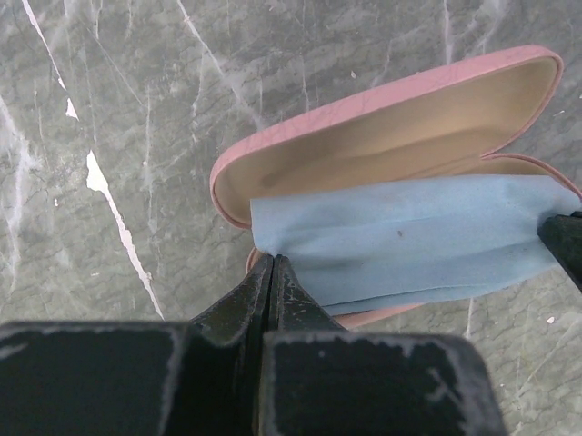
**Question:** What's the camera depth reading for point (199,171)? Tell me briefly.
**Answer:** Depth: 193 millimetres.

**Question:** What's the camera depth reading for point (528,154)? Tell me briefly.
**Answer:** 196 millimetres, roughly.

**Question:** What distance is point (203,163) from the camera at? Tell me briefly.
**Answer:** Depth: 193 millimetres.

